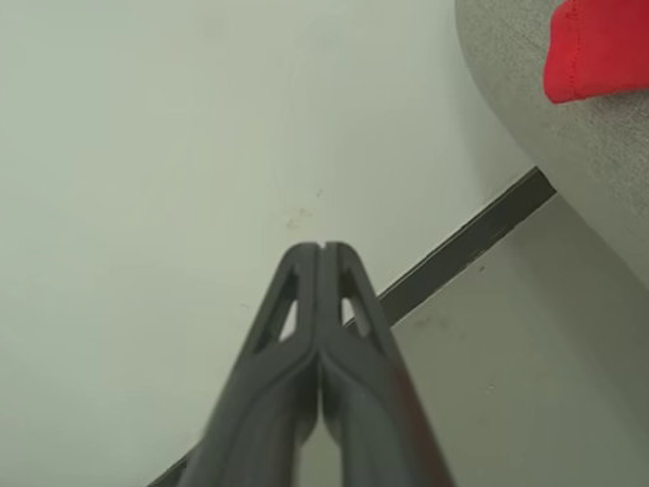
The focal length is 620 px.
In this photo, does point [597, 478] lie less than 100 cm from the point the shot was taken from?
yes
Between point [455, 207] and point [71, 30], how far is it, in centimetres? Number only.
41.4
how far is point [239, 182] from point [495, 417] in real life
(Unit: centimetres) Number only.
34.4
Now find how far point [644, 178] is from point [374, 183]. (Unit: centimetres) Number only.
39.6
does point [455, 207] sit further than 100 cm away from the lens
no
